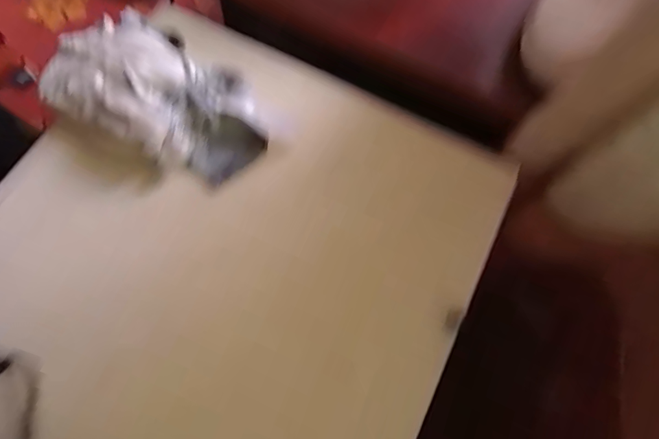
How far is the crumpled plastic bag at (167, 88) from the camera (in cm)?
36.7
